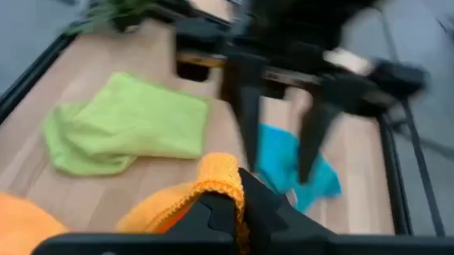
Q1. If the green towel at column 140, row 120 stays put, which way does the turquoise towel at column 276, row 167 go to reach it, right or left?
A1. left

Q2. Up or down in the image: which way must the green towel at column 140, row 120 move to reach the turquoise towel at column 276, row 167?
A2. down

